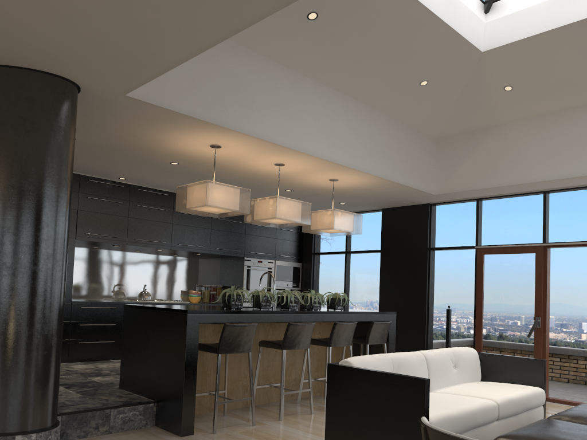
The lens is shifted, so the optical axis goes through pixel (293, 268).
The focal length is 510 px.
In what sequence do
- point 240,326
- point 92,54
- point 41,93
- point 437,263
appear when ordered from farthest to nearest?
point 437,263
point 240,326
point 41,93
point 92,54

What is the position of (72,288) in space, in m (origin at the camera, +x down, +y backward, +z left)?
(0.29, -7.36, 3.22)

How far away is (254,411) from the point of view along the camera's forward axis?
4716 mm

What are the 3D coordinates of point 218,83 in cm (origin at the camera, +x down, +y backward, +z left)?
(-167, -457, 68)

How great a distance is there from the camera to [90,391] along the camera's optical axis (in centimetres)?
489

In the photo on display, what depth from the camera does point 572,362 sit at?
7998 millimetres

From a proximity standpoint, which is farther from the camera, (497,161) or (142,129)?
(497,161)

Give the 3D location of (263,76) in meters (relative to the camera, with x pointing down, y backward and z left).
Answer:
(-1.88, -4.96, 0.29)

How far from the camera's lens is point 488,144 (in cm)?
668

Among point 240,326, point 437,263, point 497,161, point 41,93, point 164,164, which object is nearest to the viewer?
point 41,93

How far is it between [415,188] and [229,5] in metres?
4.66

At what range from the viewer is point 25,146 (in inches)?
138

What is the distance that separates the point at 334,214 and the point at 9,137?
3606 millimetres

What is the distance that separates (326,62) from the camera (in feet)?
17.1

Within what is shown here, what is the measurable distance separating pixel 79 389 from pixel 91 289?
287 cm

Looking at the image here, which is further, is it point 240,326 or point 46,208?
point 240,326

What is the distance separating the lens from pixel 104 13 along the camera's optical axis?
2.78m

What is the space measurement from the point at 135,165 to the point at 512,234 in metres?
5.08

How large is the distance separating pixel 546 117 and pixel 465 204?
1.70m

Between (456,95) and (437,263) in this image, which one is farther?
(437,263)

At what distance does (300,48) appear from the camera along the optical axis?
4932mm

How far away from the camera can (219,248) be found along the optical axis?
8.36 meters

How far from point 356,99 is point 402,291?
3.33 m
